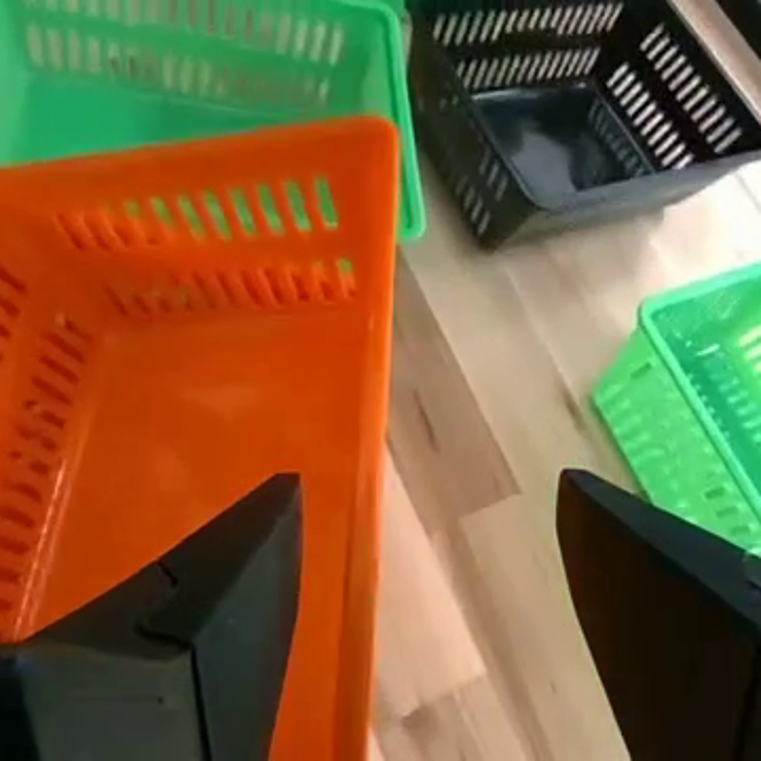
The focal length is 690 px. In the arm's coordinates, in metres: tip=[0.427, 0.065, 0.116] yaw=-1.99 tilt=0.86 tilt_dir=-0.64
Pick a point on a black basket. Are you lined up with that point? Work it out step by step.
Black basket: at (586, 117)
Going straight down, the gripper lands at: (307, 611)
Gap right in the image ~ 0.136 m
Gap up in the image ~ 0.257 m
Image right, in the arm's axes = (cos(yaw), sin(yaw)) = (cos(-1.99), sin(-1.99)) = (-0.407, -0.913)
Image up, in the arm's axes = (-sin(yaw), cos(yaw)) = (0.913, -0.407)
Move = gap right * image right + gap up * image up = 0.136 * (-0.407, -0.913) + 0.257 * (0.913, -0.407) = (0.179, -0.229) m
Target = tip + move = (0.427, 0.065) + (0.179, -0.229) = (0.606, -0.164) m
Distance to move = sqrt(0.179**2 + (-0.229)**2) = 0.291 m
Lined up (within 0.02 m)? 0.291 >= 0.02, so no
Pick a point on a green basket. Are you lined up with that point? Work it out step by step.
Green basket: at (51, 77)
Going straight down, the gripper lands at: (307, 611)
Gap right in the image ~ -0.113 m
Gap up in the image ~ 0.190 m
Image right, in the arm's axes = (cos(yaw), sin(yaw)) = (cos(-1.99), sin(-1.99)) = (-0.407, -0.913)
Image up, in the arm's axes = (-sin(yaw), cos(yaw)) = (0.913, -0.407)
Move = gap right * image right + gap up * image up = -0.113 * (-0.407, -0.913) + 0.190 * (0.913, -0.407) = (0.219, 0.026) m
Target = tip + move = (0.427, 0.065) + (0.219, 0.026) = (0.646, 0.091) m
Distance to move = sqrt(0.219**2 + 0.026**2) = 0.221 m
Lined up (within 0.02 m)? 0.221 >= 0.02, so no
